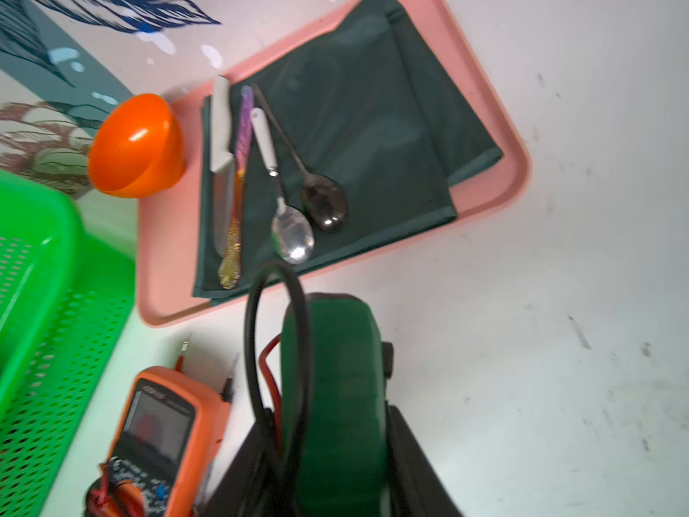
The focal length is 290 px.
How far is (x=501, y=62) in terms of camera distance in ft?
0.878

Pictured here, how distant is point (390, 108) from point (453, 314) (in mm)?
175

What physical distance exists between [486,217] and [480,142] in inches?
2.25

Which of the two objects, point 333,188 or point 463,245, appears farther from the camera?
point 333,188

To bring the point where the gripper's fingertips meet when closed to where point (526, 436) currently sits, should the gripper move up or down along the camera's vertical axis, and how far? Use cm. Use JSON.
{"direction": "down", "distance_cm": 5.7}

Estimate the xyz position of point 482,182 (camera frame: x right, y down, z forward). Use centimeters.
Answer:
(11.0, -5.7, 24.1)

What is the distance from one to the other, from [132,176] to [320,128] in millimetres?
222

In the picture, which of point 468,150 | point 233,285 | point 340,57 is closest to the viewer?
point 468,150

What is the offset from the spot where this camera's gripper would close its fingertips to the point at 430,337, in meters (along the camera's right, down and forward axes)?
(0.070, 0.005, 0.129)

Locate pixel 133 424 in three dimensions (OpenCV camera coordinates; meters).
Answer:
(-0.169, 0.124, 0.221)

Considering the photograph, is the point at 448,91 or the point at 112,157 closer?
the point at 448,91

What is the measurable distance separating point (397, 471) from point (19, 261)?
1.726 ft

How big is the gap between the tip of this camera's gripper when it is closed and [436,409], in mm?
144

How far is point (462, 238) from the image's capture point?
237mm

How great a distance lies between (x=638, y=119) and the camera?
227mm

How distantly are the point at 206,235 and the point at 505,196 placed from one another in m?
0.274

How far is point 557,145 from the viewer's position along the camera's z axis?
0.777 ft

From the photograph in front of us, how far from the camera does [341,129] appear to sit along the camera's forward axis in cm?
27.9

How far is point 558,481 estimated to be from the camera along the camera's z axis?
0.610ft

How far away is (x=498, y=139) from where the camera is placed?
244 millimetres

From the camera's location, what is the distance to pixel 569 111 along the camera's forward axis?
24.2cm

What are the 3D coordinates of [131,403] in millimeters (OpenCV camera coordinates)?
(-174, 110, 226)

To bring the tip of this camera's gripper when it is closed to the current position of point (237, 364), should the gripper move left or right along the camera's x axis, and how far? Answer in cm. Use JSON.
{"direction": "left", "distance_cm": 9.2}

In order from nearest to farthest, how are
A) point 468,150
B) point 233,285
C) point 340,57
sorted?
point 468,150
point 233,285
point 340,57

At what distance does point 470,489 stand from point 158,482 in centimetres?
21.8

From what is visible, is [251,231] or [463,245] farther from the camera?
[251,231]

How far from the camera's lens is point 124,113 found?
1.014ft
